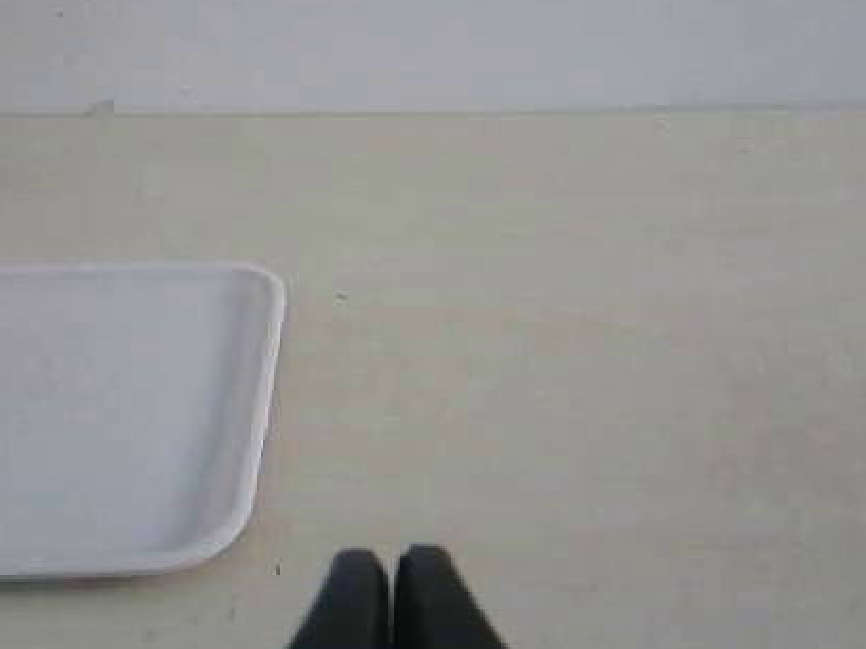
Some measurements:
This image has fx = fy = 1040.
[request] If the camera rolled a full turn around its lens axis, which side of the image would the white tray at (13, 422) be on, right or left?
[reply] Left
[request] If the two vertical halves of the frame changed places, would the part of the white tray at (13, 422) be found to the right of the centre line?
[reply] Yes
